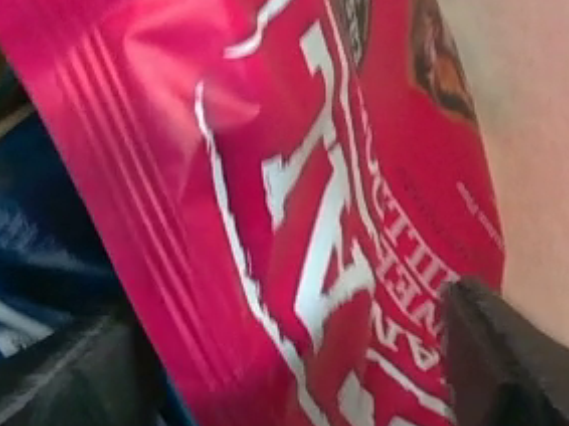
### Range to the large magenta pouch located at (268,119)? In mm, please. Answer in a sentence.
Relative to the camera, the large magenta pouch located at (268,119) sits at a depth of 111 mm.

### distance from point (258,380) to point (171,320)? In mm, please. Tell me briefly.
As the crow flies, point (258,380) to point (171,320) is 16 mm.

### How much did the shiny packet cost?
Can't tell from the photo.

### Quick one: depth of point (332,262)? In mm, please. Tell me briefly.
Point (332,262) has a depth from the camera of 126 mm.

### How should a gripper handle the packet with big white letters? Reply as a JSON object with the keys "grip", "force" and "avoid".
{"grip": "pinch a flat sealed edge", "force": "gentle", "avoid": "puncturing or crushing the packet"}

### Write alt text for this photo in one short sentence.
A close-up of a shiny reddish-pink packet with large white lettering, with something dark blue beside it.

